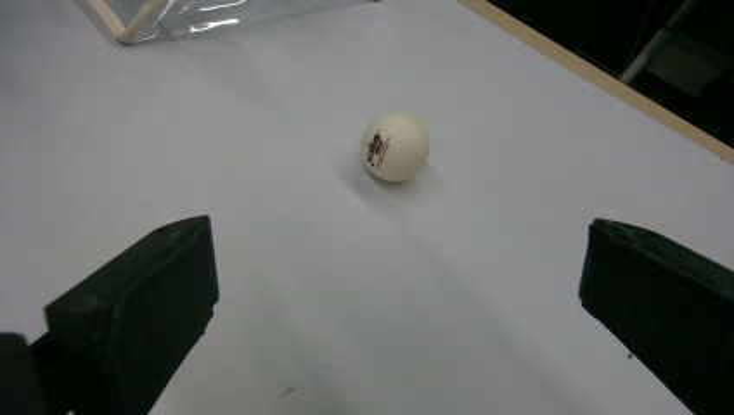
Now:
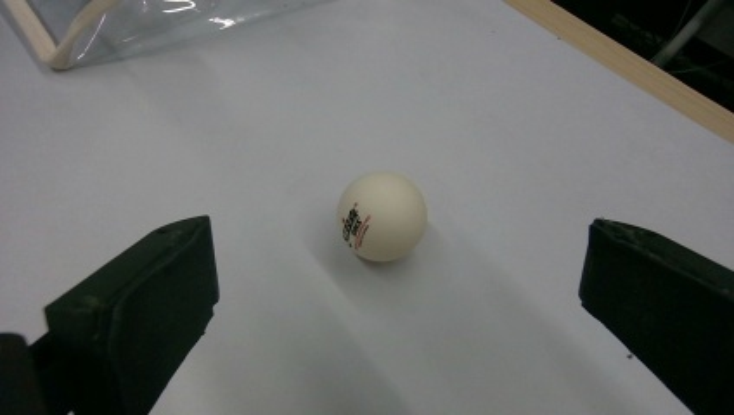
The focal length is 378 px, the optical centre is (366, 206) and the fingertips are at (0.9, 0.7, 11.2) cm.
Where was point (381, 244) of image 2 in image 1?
[396, 164]
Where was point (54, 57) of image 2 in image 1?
[124, 33]
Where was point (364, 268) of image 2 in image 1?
[380, 189]
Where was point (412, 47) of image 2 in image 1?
[407, 44]
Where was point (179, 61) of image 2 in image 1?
[222, 44]
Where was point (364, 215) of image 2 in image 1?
[385, 136]
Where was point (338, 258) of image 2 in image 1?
[357, 180]
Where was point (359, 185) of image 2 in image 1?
[380, 119]
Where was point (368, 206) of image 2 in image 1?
[389, 131]
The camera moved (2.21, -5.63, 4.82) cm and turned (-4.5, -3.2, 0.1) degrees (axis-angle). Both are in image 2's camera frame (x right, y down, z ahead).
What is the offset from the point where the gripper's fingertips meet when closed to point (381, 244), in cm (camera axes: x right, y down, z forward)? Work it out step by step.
Same point in image 1: (396, 164)
Lens distortion: small
Without the rotation = (396, 164) rotated by (4.5, 3.2, -0.1) degrees = (418, 133)
Shift in y = 133 - 244 = -111 px
Pixels from centre = 133 - 206 = -73 px
Depth = (focal length * move down - pixels from centre * move ahead) / shift = (378 * (-5.63) - (-73) * 4.82) / (-111) = (-2128.14 - (-351.86)) / (-111) = -1776.28 / (-111) = 16.0 cm
Right of the camera = (x - centre x) * depth / focal length = (381 - 366) * 16.0 / 378 = 0.6 cm
Down from the camera = (y - centre y) * depth / focal length = (244 - 206) * 16.0 / 378 = 1.6 cm
From the fingertips = (right, down, depth) - fingertips = (0.6, 1.6, 16.0) - (0.9, 0.7, 11.2) = (-0.3, 0.9, 4.8) cm
Would closing now pinch that exact spot? no
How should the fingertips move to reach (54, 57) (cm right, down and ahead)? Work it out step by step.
Same point in image 1: (124, 33)
Lens distortion: small
Without the rotation = (124, 33) rotated by (4.5, 3.2, -0.1) degrees = (144, 3)
Shift in x = 144 - 54 = 90 px
Pixels from centre = 144 - 366 = -222 px
Depth = (focal length * move right - pixels from centre * move ahead) / shift = (378 * 2.21 - (-222) * 4.82) / 90 = (835.38 - (-1070.04)) / 90 = 1905.42 / 90 = 21.2 cm
Right of the camera: about -17.7 cm
Down from the camera: about -8.4 cm
From the fingertips = (right, down, depth) - fingertips = (-17.7, -8.4, 21.2) - (0.9, 0.7, 11.2) = (-18.6, -9.1, 10.0) cm
Would closing now pinch that exact spot? no
